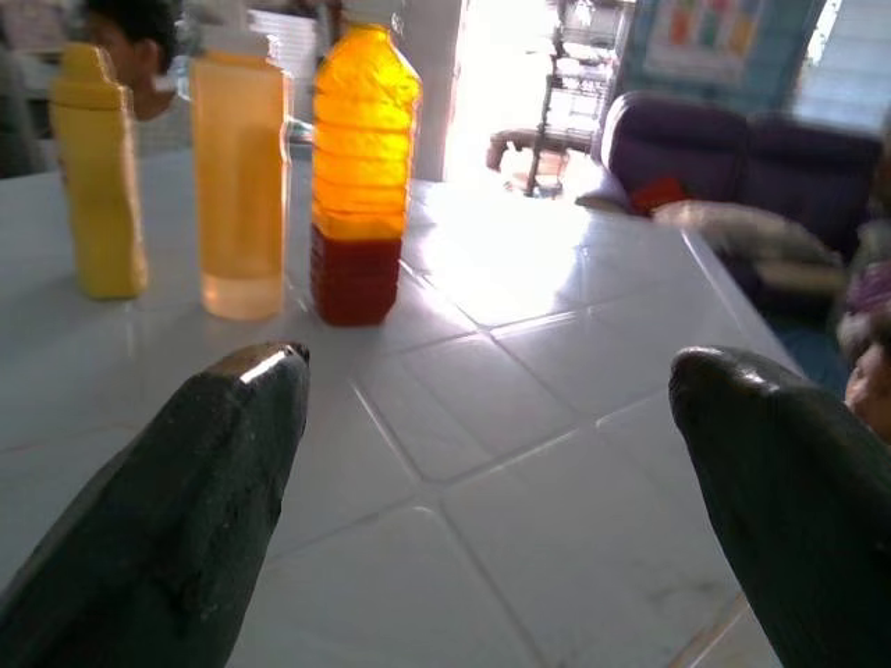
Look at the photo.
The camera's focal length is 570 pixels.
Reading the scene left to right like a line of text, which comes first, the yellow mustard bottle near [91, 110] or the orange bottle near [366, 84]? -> the yellow mustard bottle
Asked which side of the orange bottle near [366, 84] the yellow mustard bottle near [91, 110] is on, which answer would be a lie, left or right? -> right
